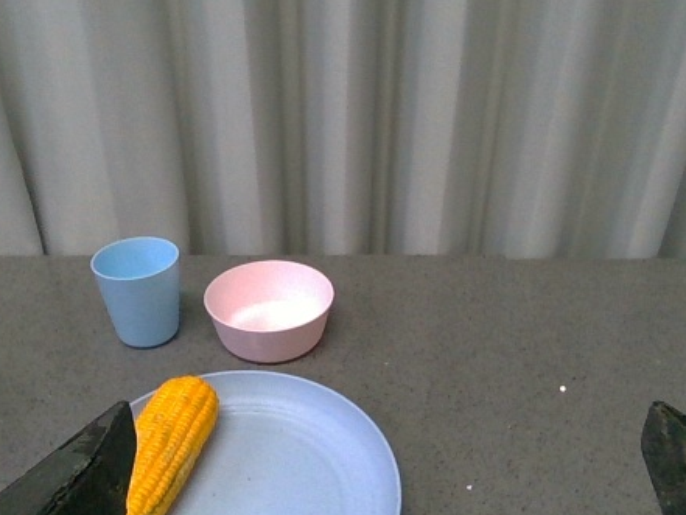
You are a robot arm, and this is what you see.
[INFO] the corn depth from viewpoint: 0.421 meters
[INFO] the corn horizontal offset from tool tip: 0.111 meters to the left
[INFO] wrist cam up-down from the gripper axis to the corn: 0.228 meters down
